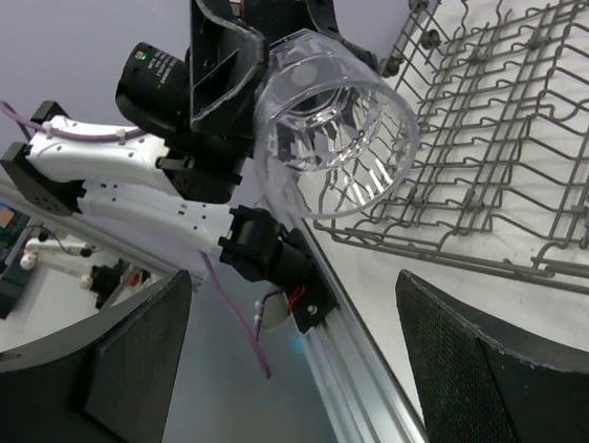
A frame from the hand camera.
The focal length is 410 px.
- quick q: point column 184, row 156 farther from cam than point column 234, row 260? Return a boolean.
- false
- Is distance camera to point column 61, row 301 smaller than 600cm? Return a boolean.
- true
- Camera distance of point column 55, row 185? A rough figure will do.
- approx. 48cm
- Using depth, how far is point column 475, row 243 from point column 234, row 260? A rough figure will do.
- approx. 30cm
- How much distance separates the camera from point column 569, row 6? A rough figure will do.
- approx. 49cm
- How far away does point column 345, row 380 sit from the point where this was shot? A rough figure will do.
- approx. 47cm
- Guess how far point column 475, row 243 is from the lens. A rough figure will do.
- approx. 44cm
